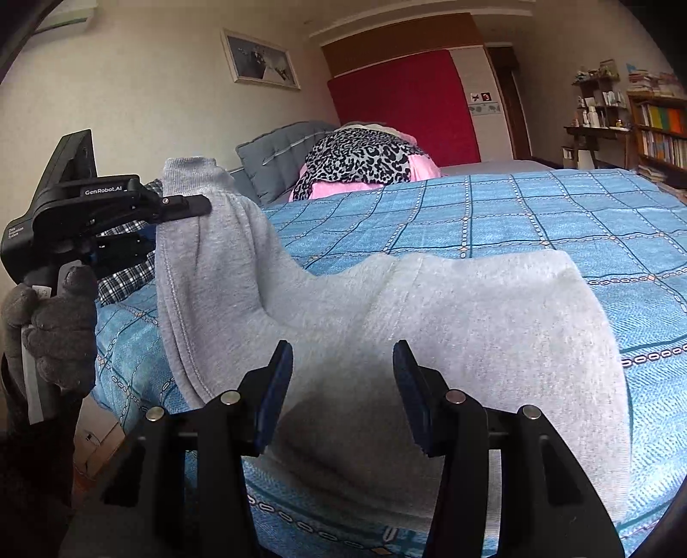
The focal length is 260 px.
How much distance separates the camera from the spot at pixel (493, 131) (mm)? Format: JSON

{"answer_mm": 2792}

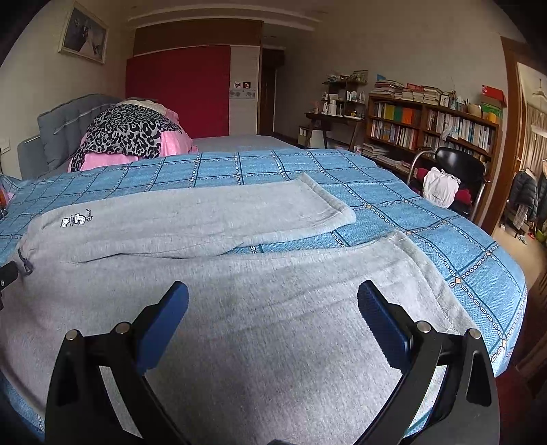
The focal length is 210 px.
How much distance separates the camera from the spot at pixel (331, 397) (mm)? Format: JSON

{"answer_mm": 109}

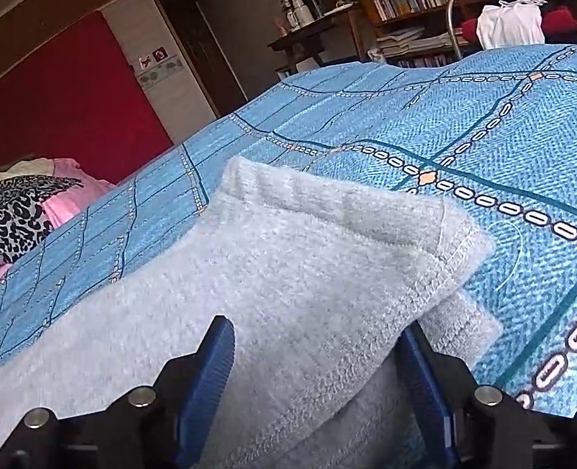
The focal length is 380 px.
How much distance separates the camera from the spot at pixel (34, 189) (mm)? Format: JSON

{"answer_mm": 1144}

